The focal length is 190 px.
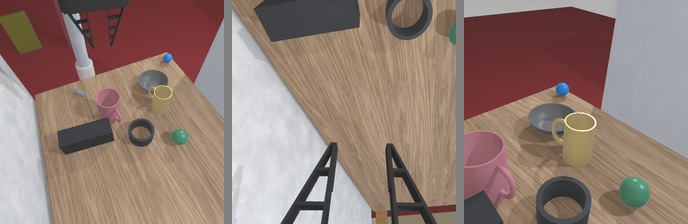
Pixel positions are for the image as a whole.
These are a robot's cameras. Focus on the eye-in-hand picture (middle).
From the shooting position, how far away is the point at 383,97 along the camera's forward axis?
59.9cm

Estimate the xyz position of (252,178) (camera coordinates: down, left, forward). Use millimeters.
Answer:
(147, 198, 430)

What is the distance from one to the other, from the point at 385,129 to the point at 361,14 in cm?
41.9

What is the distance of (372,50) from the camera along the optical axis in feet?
1.607

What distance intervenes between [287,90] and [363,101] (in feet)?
0.813

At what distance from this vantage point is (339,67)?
53.6 cm

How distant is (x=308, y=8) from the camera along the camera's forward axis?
1.203 feet

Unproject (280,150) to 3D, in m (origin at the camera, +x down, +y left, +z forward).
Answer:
(0.108, 0.174, 0.536)

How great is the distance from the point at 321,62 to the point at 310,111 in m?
0.200

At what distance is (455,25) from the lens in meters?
0.397

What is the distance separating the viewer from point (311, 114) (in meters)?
0.681

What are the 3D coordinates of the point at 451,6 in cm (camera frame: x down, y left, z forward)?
(-23.5, -23.8, 39.9)

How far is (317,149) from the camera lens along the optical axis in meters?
0.753

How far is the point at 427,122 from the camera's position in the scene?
2.170ft

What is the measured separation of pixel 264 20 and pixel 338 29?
5.63 inches

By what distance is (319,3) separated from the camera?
1.177 ft
